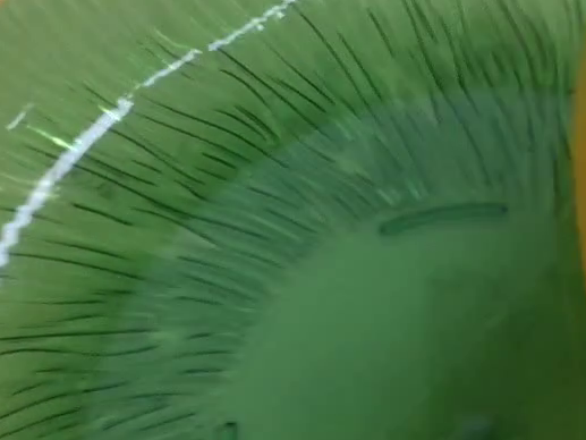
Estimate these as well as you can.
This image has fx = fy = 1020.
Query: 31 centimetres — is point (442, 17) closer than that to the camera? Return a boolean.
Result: True
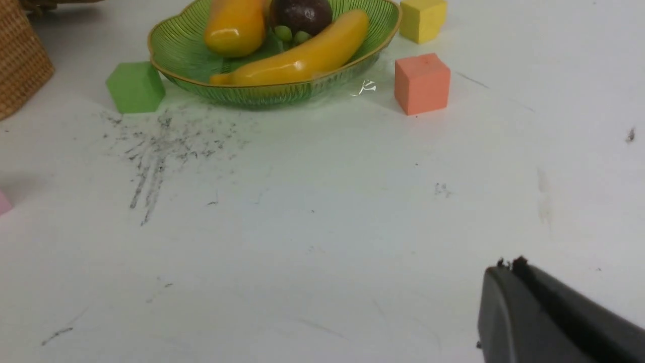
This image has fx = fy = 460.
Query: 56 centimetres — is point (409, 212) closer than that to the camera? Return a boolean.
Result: True
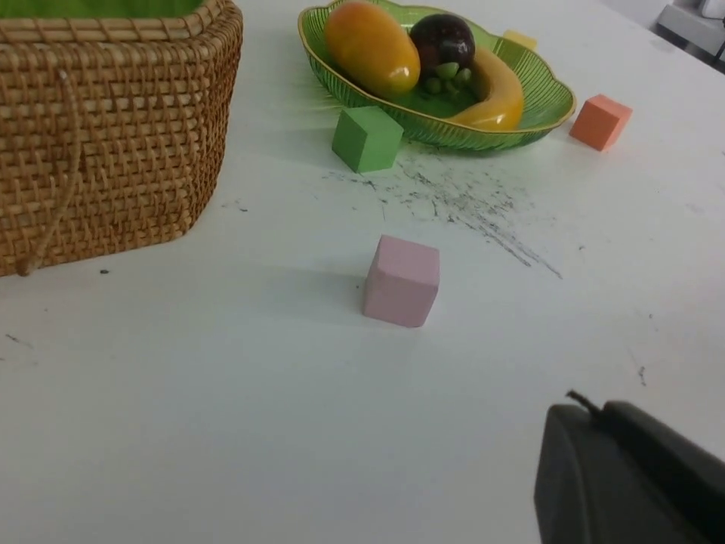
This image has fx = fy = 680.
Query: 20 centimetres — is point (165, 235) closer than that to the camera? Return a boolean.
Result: False
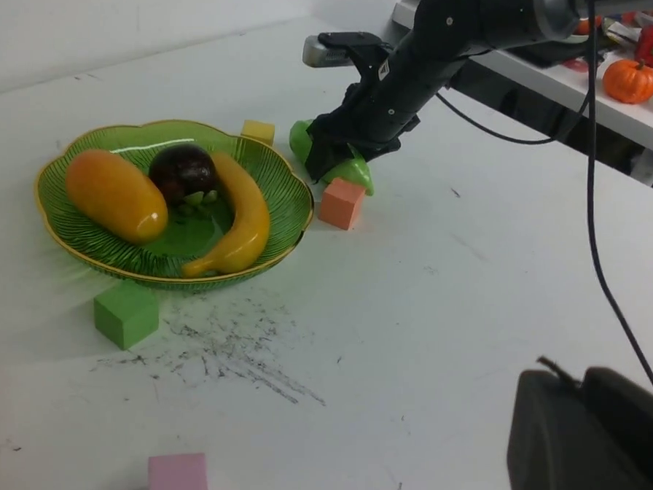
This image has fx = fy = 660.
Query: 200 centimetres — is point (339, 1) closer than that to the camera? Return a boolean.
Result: True
